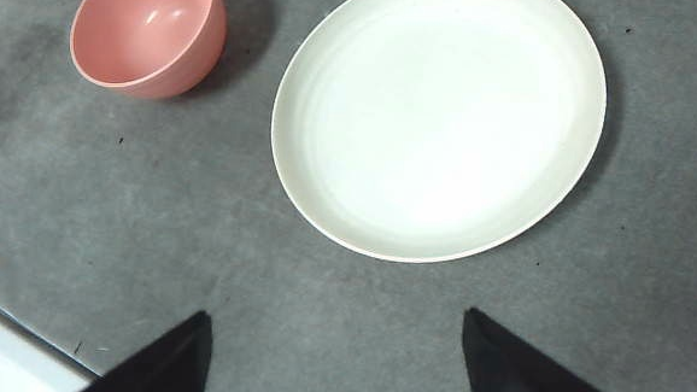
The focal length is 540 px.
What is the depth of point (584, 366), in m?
0.279
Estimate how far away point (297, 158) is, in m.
0.359
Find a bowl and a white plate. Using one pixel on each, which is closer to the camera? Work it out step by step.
Bowl: at (148, 24), depth ≈ 44.8 cm
White plate: at (440, 105), depth ≈ 35.1 cm
Compare the depths: 35.1 < 44.8
Answer: white plate
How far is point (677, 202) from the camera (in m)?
0.293
